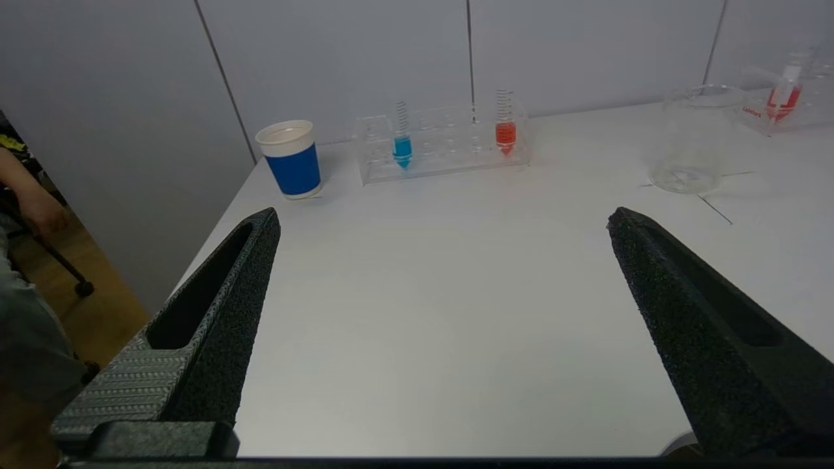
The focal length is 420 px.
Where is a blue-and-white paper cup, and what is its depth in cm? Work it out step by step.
Location: (285, 139)
Edges: (282, 122), (294, 199)
Size in pixels = sqrt((294 - 282)**2 + (199 - 122)**2) = 78 px
True size ~ 11.5 cm
Distance from the camera = focal length * true size / size in pixels = 420 * 11.5 / 78 = 61.9 cm
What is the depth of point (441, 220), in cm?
51.4
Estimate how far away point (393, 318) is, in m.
0.389
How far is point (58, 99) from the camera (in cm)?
72.0
